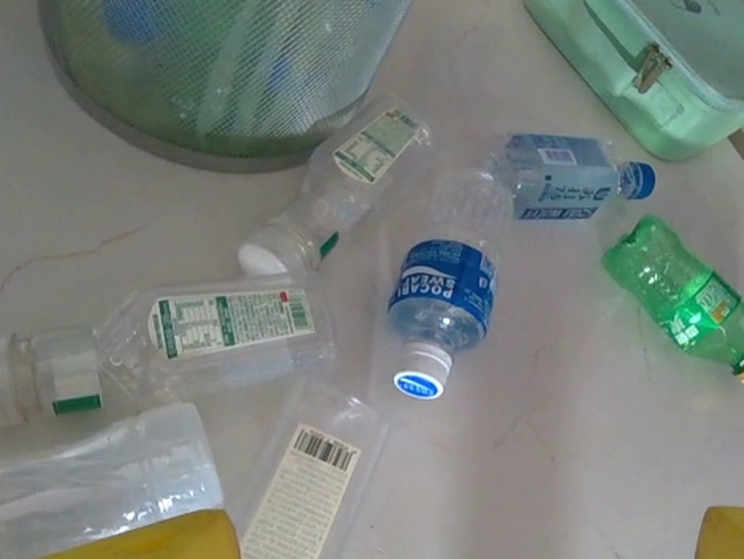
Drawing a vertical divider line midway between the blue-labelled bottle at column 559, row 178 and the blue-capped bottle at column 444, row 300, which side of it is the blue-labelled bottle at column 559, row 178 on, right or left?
right
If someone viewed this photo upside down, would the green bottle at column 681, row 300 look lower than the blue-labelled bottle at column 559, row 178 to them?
no
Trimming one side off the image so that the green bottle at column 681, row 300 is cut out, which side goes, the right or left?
right
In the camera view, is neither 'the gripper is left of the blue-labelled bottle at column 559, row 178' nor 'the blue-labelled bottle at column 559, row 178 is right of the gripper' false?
yes
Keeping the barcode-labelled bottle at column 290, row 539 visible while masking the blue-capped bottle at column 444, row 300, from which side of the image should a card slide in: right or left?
right
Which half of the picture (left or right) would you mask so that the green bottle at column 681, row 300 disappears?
right
